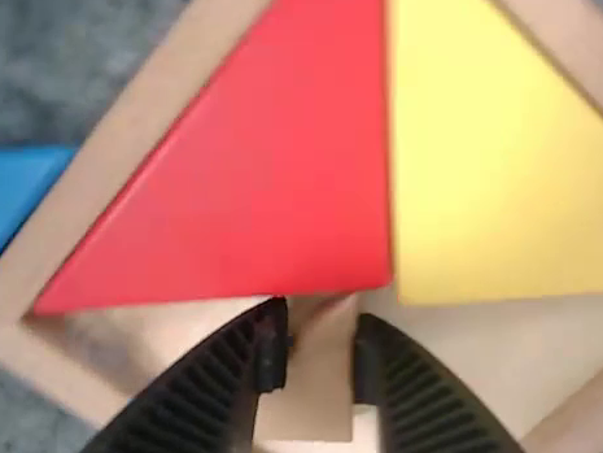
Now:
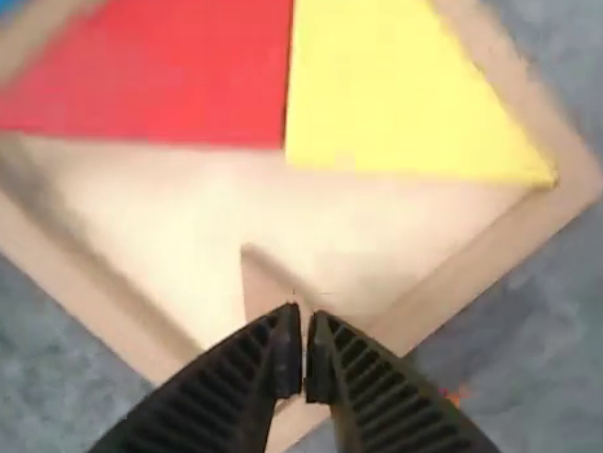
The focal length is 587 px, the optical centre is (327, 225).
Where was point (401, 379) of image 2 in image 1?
on the gripper
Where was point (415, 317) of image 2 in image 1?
[577, 437]
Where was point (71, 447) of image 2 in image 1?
out of view
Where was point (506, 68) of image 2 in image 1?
out of view
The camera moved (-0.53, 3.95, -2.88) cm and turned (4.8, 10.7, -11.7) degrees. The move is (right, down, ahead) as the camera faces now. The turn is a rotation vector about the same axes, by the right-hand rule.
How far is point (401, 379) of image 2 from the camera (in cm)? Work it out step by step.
In image 1: it moves with the camera, so can't triangulate
Depth ≈ 10.4 cm
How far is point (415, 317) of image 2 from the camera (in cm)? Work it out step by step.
In image 1: (577, 437)
Lens distortion: small
Without the rotation = (577, 437) rotated by (-4.8, -10.7, 11.7) degrees = (412, 516)
Parallax in y = 516 - 317 = 199 px
Pixels from centre = 516 - 225 = 291 px
Depth = (focal length × move down - pixels from centre × move ahead) / parallax = (587 × 3.95 - 291 × (-2.88)) / 199 = (2318.65 - (-838.08)) / 199 = 3156.73 / 199 = 15.9 cm
